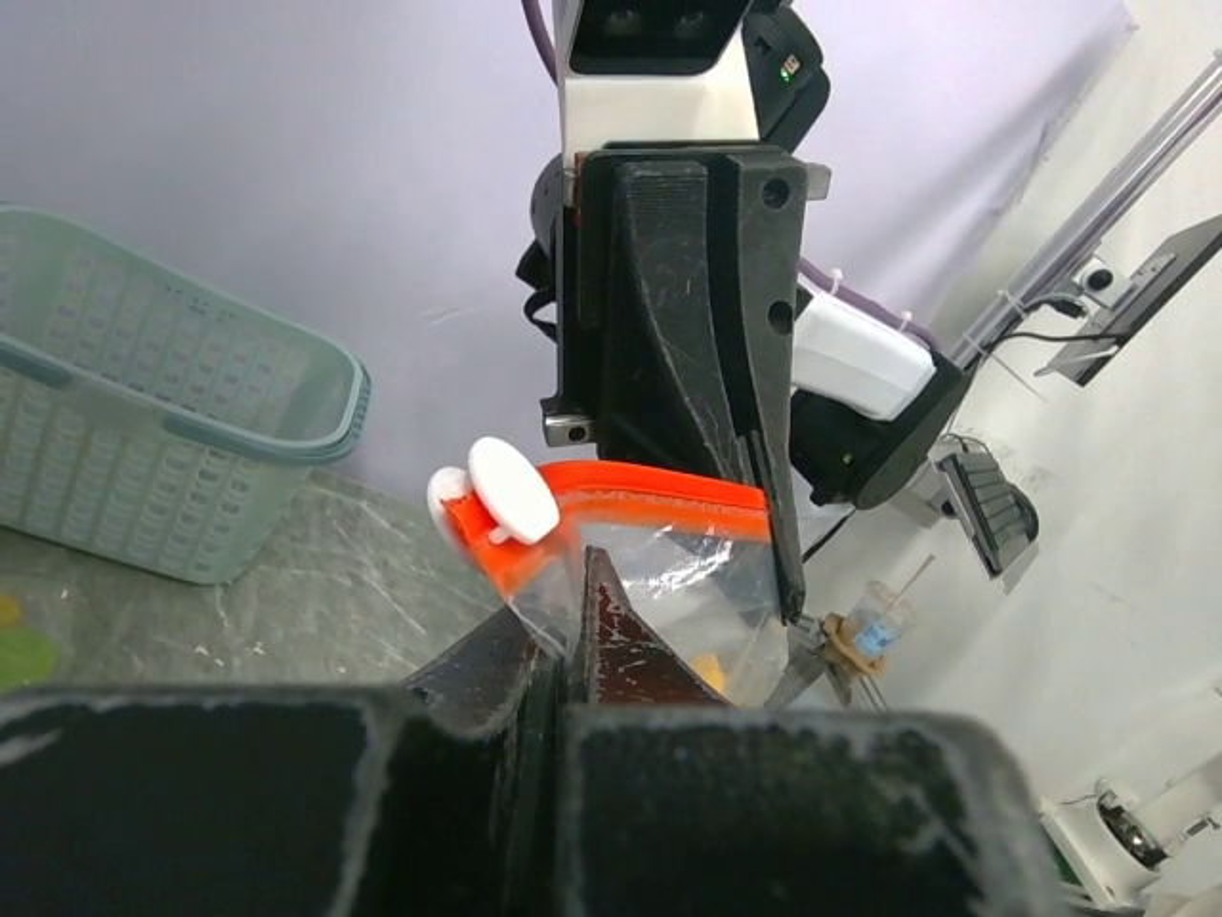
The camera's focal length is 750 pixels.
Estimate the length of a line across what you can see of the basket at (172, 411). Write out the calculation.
Physical size ≈ 23.3 cm
Edge pixels: (104, 557), (192, 282)
Size in pixels = √((192 − 104)² + (557 − 282)²) = 289 px
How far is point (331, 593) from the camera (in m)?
0.673
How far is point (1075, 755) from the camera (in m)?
1.997
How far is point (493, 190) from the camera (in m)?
0.723
